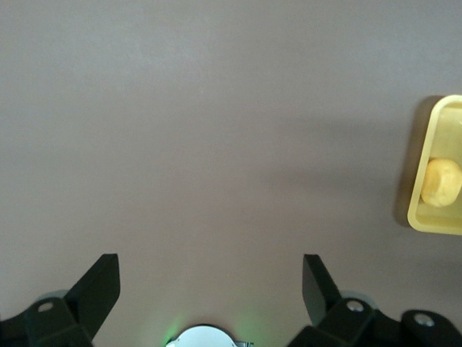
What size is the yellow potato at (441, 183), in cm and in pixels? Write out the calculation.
Real size ≈ 8.8 cm
Endpoints: (436, 206), (448, 159)
Size in pixels = √((448 − 436)² + (206 − 159)²) = 49 px
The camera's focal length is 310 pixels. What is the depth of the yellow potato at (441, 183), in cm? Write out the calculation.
Distance from the camera = focal length × real size / size in pixels = 310 × 8.8 / 49 = 55.7 cm
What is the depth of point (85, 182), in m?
0.644
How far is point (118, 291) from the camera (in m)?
0.150
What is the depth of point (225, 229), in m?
0.646
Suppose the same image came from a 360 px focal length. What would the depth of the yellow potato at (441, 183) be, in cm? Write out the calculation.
Distance from the camera = focal length × real size / size in pixels = 360 × 8.8 / 49 = 64.7 cm
